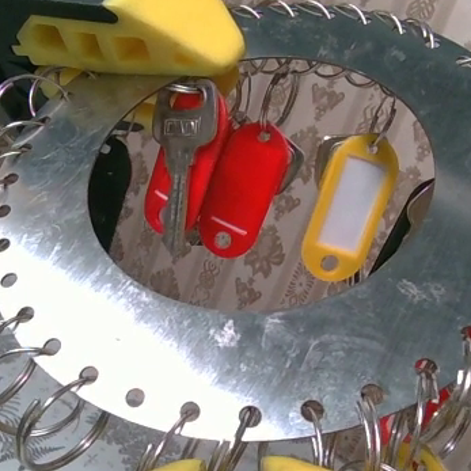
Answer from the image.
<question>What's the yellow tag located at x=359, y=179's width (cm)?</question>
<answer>2.0 cm</answer>
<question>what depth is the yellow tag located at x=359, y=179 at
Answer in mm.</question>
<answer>164 mm</answer>
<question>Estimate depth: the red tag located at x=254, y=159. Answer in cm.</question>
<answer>17.2 cm</answer>
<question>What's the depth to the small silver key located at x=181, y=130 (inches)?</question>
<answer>6.2 in</answer>
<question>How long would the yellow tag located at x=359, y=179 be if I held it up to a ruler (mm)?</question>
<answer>47 mm</answer>
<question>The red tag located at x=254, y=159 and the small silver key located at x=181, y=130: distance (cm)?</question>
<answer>2.7 cm</answer>
